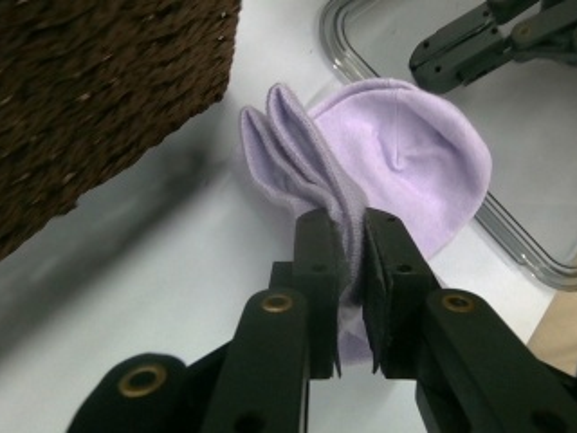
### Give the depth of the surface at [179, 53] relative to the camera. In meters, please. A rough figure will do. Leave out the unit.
0.13

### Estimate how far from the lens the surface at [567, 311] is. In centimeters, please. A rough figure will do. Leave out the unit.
30

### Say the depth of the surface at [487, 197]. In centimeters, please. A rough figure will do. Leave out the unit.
19

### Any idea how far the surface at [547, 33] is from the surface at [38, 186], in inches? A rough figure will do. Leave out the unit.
8

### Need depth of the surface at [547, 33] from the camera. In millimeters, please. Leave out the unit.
151

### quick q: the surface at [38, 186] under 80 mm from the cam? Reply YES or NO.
NO

